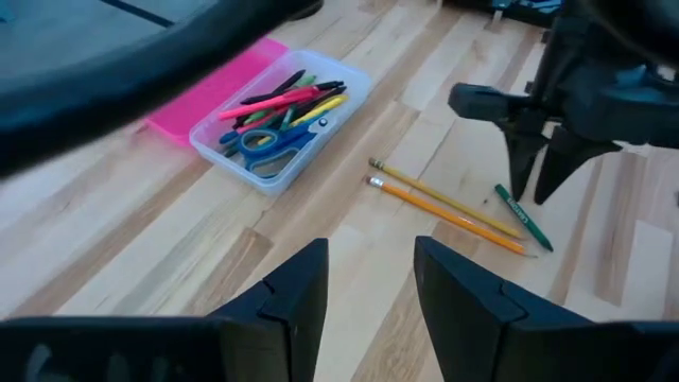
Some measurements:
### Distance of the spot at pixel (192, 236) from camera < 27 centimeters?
Nope.

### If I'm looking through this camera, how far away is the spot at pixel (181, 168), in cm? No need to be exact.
Around 42 centimeters.

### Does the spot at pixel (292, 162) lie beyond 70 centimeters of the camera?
Nope.

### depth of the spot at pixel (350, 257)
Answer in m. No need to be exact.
Around 0.35 meters.

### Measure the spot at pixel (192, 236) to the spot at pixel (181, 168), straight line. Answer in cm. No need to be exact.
Around 10 centimeters.

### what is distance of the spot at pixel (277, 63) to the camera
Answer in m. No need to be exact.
Around 0.48 meters.

